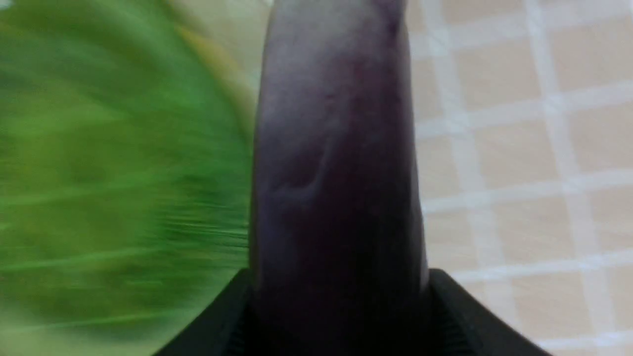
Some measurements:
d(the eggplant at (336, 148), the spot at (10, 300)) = 22.3 centimetres
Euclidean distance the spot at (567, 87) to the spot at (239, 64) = 14.5 centimetres
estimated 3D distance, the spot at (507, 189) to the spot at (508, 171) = 0.8 centimetres
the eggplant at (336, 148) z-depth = 9.0 centimetres
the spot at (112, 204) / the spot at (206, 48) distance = 8.8 centimetres
